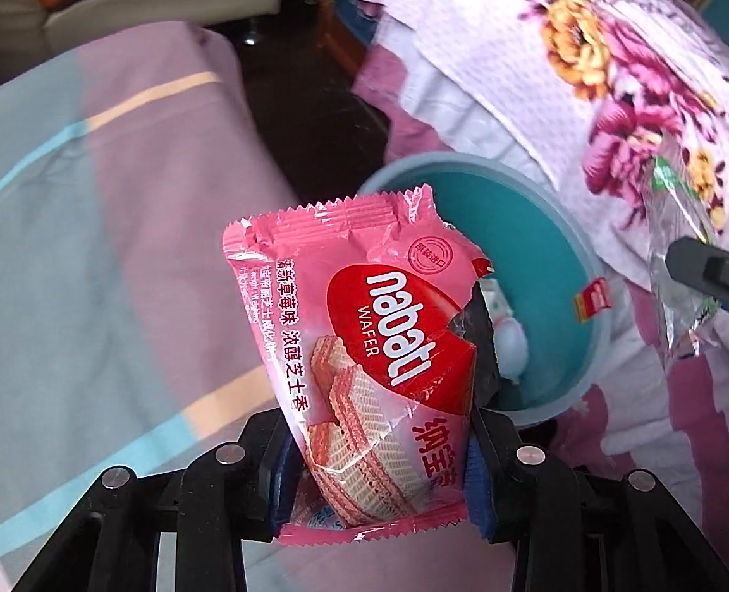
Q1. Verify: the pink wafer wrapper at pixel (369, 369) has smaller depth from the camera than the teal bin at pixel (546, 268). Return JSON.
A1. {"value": true}

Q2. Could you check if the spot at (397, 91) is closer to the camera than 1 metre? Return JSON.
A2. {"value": true}

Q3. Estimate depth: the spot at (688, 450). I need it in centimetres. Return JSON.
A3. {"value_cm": 31.8}

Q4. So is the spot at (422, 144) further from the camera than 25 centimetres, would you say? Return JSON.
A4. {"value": true}

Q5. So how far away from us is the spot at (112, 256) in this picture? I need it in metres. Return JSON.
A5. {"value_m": 0.171}

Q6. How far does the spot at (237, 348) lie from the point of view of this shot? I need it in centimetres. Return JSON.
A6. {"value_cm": 16.9}

